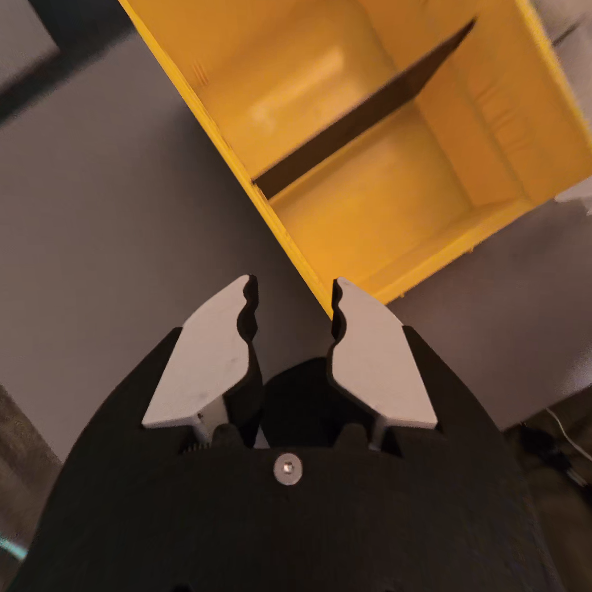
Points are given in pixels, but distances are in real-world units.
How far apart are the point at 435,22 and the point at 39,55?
0.371 m

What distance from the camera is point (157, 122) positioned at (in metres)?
0.257

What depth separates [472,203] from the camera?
0.271m

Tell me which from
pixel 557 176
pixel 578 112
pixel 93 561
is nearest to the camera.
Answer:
pixel 93 561

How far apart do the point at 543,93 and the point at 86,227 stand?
416 mm

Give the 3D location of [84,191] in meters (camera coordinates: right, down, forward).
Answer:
(-0.226, -0.111, 0.265)

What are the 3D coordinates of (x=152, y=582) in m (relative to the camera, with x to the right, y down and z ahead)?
(-0.022, 0.043, 0.037)

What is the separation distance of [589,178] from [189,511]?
384 millimetres

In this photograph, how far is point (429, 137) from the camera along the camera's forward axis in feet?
0.864

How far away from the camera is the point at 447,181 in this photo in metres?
0.269

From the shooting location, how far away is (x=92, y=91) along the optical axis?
25.3 centimetres

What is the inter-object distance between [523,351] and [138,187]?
1.551 ft

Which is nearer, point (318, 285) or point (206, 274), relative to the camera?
point (318, 285)

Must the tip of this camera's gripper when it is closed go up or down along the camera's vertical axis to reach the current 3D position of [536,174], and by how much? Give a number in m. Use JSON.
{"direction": "up", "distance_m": 0.090}

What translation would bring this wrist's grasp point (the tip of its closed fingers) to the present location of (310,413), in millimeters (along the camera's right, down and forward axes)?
(16, 140, 134)

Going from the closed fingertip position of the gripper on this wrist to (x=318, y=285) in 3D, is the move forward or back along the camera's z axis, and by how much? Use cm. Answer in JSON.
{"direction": "forward", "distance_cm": 4.3}

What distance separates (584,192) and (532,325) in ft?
0.474

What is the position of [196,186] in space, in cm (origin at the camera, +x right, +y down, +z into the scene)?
(-10.6, -11.7, 26.6)

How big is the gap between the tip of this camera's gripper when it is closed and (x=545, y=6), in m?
0.294

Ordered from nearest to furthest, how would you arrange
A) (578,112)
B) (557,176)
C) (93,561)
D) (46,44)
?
(93,561) → (578,112) → (557,176) → (46,44)

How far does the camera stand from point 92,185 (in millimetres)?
264

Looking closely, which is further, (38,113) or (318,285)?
(38,113)

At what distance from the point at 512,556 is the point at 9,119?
453 millimetres

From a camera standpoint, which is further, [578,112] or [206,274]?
[206,274]

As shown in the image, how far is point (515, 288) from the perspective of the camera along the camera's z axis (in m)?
0.284

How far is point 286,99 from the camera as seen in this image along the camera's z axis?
25.7 cm

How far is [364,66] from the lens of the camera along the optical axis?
0.253 metres
